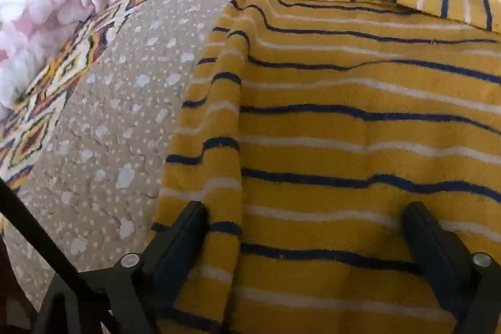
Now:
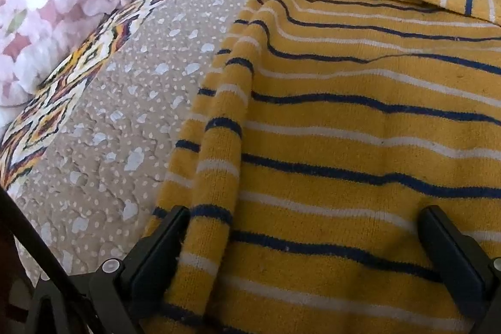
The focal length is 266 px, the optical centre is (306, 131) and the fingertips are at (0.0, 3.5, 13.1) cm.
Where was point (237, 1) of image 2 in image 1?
[214, 7]
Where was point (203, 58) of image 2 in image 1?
[183, 68]
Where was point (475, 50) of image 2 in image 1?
[450, 54]
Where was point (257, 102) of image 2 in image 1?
[245, 115]
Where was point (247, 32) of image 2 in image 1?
[230, 44]
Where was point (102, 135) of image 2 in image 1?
[89, 152]
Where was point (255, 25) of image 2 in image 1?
[238, 36]
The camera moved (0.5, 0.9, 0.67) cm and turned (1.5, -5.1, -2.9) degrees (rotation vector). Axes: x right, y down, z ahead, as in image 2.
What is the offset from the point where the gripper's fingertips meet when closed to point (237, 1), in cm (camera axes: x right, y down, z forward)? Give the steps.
In image 1: (214, 7)
Lens distortion: too large to triangulate
Depth ≈ 27.0 cm
Right of the camera ≈ -7.9 cm
Down from the camera ≈ -14.7 cm
From the fingertips = (right, down, depth) - fingertips = (-7.9, -14.7, 27.0) - (0.0, 3.5, 13.1) = (-7.9, -18.2, 13.9) cm
Would the fingertips close on that exact spot? no
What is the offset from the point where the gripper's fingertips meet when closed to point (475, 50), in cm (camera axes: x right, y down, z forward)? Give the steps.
In image 1: (450, 54)
Lens distortion: too large to triangulate
Depth ≈ 14.2 cm
Right of the camera ≈ 11.0 cm
Down from the camera ≈ -5.3 cm
From the fingertips = (right, down, depth) - fingertips = (11.0, -5.3, 14.2) - (0.0, 3.5, 13.1) = (11.0, -8.8, 1.1) cm
Would the fingertips close on that exact spot? no
